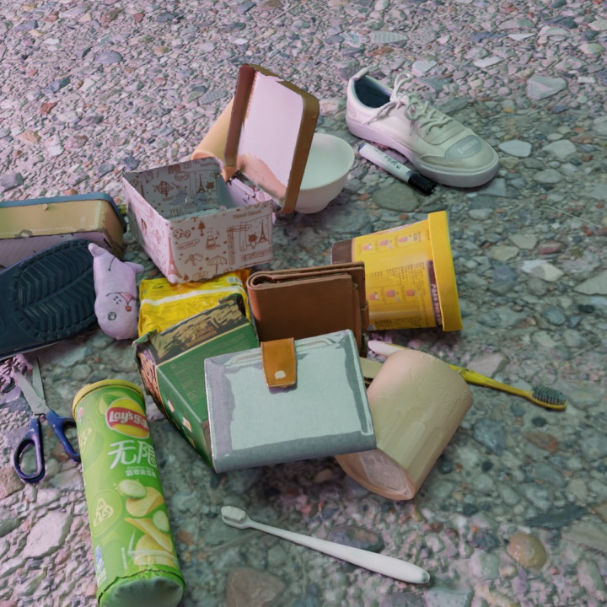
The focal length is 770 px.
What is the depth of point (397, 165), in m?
0.972
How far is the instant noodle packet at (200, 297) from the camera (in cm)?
85.2
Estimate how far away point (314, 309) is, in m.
0.713
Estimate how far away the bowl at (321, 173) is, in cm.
95.7
